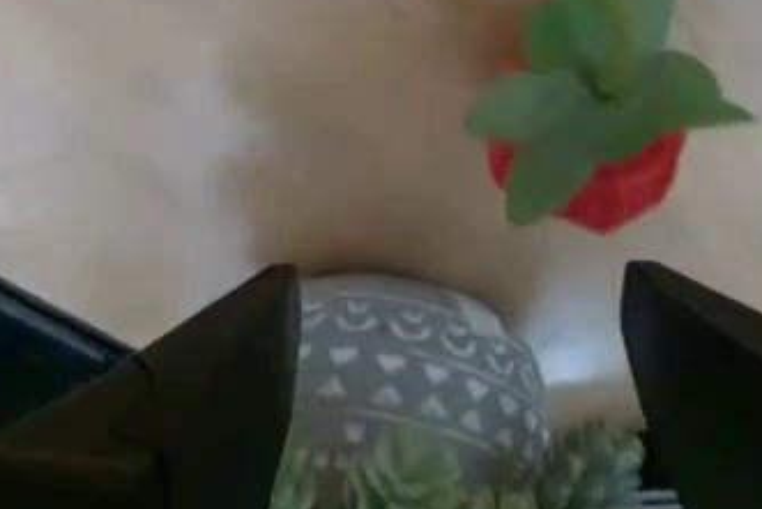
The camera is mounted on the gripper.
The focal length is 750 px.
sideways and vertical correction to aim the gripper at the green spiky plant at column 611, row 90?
Right 2.2 centimetres, then up 2.8 centimetres.
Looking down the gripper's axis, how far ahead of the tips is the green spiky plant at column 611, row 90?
1.0 centimetres.
